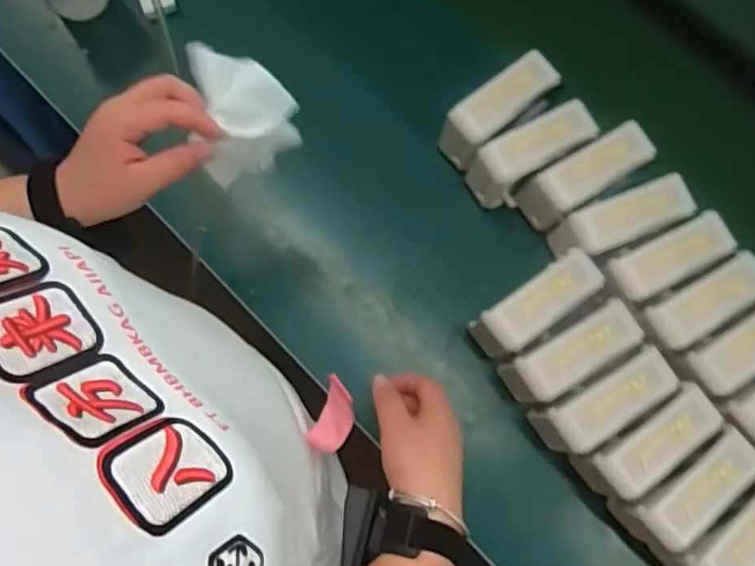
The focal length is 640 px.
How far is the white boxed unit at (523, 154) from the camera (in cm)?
69.2
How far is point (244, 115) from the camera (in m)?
0.471
